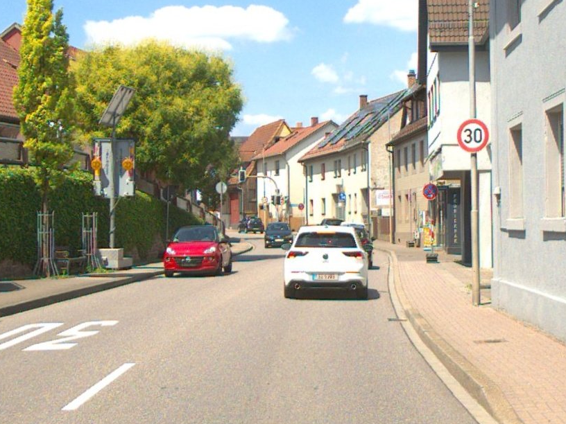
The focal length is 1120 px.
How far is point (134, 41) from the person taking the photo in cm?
4924

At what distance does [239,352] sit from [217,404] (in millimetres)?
3752

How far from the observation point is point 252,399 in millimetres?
10086

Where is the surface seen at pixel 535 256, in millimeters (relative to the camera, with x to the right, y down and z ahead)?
(3451, 587, 15282)

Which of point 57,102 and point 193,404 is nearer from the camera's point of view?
point 193,404

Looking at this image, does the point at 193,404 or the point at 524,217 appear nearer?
the point at 193,404

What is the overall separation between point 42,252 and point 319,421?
24.2 metres

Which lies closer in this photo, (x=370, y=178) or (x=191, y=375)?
(x=191, y=375)

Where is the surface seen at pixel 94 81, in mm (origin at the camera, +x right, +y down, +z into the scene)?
(-7648, -5045, 45685)

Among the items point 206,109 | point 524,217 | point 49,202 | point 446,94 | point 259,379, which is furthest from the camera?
point 206,109

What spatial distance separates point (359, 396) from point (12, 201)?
69.8 feet

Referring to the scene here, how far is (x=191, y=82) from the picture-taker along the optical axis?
47.3 m

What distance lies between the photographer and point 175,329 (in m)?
16.2

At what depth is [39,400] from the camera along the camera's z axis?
32.9 feet

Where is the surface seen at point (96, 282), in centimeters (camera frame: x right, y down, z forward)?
(-468, 169, 2827)

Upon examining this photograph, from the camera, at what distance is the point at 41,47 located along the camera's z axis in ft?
98.6

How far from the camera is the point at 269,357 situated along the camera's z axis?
13.0 meters

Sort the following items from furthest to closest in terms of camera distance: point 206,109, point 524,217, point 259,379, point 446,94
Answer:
point 206,109, point 446,94, point 524,217, point 259,379

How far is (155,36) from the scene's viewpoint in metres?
48.1

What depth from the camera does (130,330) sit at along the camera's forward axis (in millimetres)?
16639

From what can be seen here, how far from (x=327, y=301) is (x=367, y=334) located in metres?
6.61

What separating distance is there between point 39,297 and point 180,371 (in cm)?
1176

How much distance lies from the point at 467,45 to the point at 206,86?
15197mm
